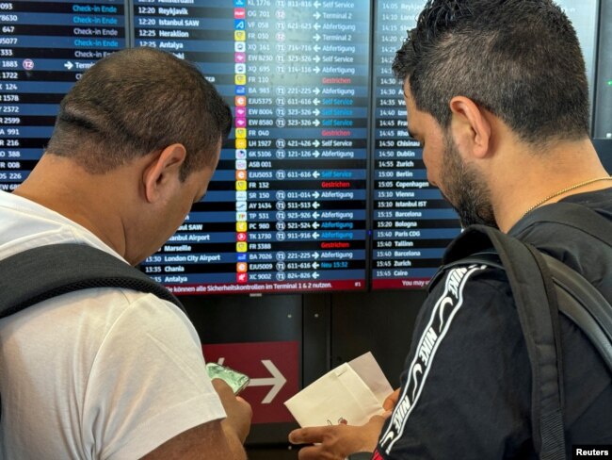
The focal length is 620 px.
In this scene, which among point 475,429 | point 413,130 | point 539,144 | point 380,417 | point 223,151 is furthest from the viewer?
point 223,151

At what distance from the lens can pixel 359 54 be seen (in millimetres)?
2549

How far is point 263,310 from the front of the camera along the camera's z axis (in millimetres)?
2764

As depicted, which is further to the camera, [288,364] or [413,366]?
[288,364]

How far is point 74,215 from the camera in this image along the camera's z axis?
1149 millimetres

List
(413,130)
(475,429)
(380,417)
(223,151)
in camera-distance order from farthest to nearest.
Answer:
(223,151)
(380,417)
(413,130)
(475,429)

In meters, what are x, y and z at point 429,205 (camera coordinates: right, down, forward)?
(0.53, -0.10, 2.66)

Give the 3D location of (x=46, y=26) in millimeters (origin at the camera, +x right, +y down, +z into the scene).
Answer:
(-998, -781, 2369)

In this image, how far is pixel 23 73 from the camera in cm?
237

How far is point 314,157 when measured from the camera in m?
2.56

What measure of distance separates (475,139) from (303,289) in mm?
1447

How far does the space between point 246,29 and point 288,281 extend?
1.04 m

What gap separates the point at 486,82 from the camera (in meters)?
1.25

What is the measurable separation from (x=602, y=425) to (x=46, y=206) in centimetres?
99

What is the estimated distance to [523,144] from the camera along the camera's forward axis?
122cm

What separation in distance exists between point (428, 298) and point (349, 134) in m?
1.59

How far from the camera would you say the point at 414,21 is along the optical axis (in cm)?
258

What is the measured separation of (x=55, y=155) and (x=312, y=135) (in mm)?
1471

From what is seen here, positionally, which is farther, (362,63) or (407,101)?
(362,63)

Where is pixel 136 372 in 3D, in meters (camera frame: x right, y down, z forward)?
(-0.26, 0.22, 0.94)

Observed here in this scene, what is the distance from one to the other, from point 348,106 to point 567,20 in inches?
51.7

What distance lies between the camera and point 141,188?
125 centimetres

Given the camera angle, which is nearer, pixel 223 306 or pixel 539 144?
pixel 539 144
